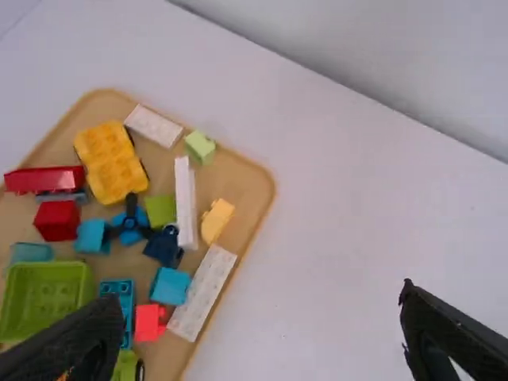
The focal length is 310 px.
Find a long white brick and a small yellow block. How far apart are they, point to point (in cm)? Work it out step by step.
Long white brick: at (204, 293), depth: about 32.1 cm
Small yellow block: at (216, 220), depth: about 32.8 cm
Offset in the image plane: about 7.6 cm
Depth offset = 32.8 - 32.1 = 0.7 cm
Straight-line distance = sqrt(offset in the image plane^2 + depth offset^2) = sqrt(7.6^2 + 0.7^2) = 7.6 cm
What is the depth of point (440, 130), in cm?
48.3
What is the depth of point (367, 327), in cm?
34.7
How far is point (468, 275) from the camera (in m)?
0.385
